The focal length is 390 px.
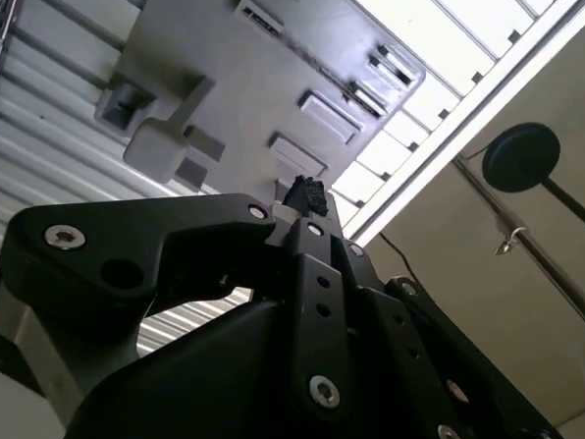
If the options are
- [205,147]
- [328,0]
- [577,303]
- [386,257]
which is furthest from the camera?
[386,257]

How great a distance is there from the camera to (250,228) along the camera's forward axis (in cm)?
10.2

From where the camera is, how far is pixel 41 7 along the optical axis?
0.304 metres

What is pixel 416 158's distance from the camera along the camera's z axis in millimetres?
379

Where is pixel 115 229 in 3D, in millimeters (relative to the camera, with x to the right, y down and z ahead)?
(-35, 2, 77)

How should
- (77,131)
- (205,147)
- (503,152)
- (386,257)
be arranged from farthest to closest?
(386,257)
(503,152)
(77,131)
(205,147)

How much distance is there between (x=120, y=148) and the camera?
14.56 inches

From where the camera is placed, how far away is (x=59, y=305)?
2.57 inches

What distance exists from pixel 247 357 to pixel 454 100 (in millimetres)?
341

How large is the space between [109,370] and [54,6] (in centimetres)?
34.5

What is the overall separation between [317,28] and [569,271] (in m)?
1.639

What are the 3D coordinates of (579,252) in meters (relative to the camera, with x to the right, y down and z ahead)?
(1.092, 0.127, 1.444)

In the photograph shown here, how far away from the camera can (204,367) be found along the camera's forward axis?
0.213ft

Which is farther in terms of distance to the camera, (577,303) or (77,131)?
(577,303)

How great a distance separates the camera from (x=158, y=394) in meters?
0.057

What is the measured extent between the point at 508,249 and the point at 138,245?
1.865 ft

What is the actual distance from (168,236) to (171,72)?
28.5 cm

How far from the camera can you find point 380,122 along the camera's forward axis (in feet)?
1.139

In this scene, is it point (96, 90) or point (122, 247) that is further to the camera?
point (96, 90)

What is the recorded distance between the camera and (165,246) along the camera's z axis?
83 millimetres

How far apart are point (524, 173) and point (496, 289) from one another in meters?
0.548

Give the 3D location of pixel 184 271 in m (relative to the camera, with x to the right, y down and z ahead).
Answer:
(-0.027, 0.013, 0.096)

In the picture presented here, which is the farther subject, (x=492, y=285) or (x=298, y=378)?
(x=492, y=285)
